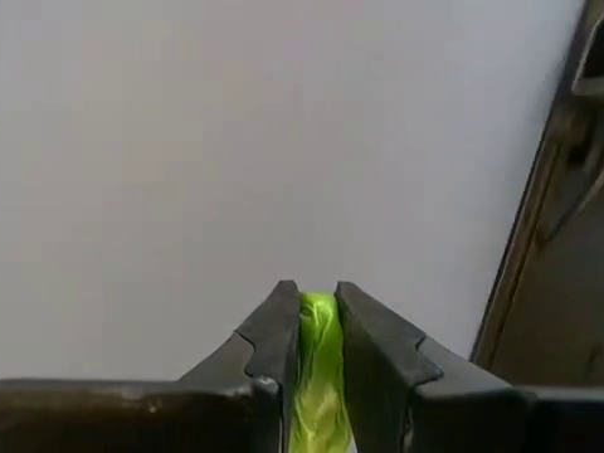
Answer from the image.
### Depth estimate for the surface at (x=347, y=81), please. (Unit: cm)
19.8 cm.

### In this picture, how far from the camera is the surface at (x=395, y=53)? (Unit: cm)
20.6 cm.

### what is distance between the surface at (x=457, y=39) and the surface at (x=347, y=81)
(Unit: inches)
2.7 in.

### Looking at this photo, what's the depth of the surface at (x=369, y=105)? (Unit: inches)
8.0 in.

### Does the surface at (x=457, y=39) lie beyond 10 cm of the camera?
Yes.

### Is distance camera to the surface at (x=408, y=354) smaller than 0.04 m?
No.

